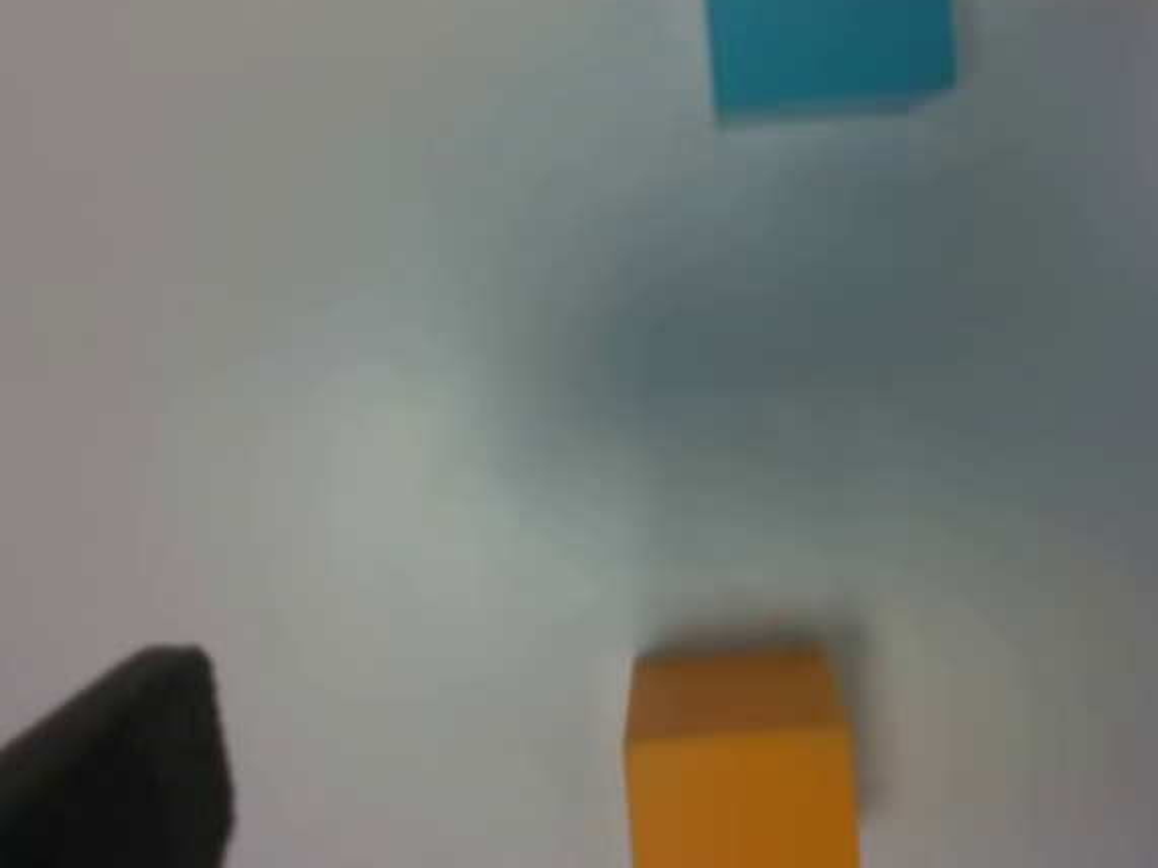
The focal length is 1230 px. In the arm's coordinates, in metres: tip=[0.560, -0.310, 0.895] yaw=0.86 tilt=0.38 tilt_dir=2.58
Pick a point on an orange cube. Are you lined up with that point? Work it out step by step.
Orange cube: at (741, 777)
Going straight down, the gripper lands at: (679, 520)
Gap right in the image ≈ 0.011 m
Gap up in the image ≈ -0.038 m
Image right, in the arm's axes = (cos(yaw), sin(yaw)) = (cos(0.86), sin(0.86)) = (0.652, 0.758)
Image up, in the arm's axes = (-sin(yaw), cos(yaw)) = (-0.758, 0.652)
Move = gap right * image right + gap up * image up = 0.011 * (0.652, 0.758) + (-0.038) * (-0.758, 0.652) = (0.036, -0.016) m
Goal = tip + move = (0.560, -0.310) + (0.036, -0.016) = (0.596, -0.326) m
Distance to move = sqrt(0.036^2 + (-0.016)^2) = 0.039 m
Lined up (within 0.02 m)? 0.039 >= 0.02, so no
